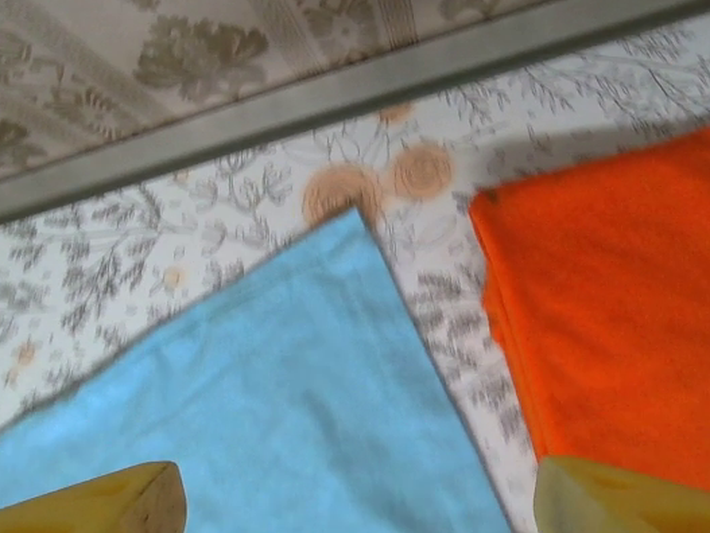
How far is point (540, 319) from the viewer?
0.205 meters

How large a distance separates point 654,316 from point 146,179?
25.7cm

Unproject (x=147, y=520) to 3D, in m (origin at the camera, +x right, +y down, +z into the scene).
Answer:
(-0.032, 0.039, 0.078)

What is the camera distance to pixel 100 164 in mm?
303

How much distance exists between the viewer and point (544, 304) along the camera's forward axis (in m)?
0.206

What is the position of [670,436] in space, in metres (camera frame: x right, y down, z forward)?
(0.120, 0.065, 0.196)

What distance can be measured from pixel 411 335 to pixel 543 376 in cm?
6.3

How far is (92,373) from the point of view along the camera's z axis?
27.5 cm

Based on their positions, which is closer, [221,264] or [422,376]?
[422,376]

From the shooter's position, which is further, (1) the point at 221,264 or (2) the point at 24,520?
(1) the point at 221,264

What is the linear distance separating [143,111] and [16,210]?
0.102m

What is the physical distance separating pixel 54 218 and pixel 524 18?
0.271 m

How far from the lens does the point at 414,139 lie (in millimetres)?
255

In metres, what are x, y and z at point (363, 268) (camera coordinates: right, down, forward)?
(0.004, 0.001, 0.251)

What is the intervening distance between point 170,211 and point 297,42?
108mm

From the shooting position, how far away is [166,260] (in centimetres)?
27.5

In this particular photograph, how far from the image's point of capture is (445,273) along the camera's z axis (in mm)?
243

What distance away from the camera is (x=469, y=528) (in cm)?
22.6

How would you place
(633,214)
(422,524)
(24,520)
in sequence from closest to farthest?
(24,520) < (633,214) < (422,524)

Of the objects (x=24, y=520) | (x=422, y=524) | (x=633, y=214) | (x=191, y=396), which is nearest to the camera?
(x=24, y=520)

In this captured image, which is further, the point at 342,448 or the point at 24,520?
the point at 342,448

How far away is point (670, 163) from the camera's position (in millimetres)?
211

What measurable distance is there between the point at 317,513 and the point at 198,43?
0.226 m
